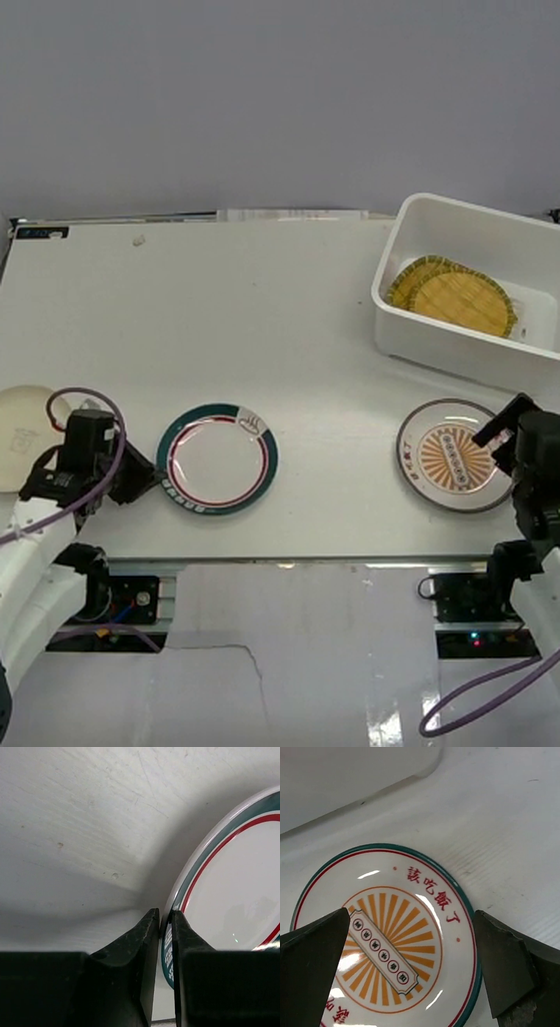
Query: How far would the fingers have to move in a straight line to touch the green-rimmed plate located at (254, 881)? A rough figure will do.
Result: 94 millimetres away.
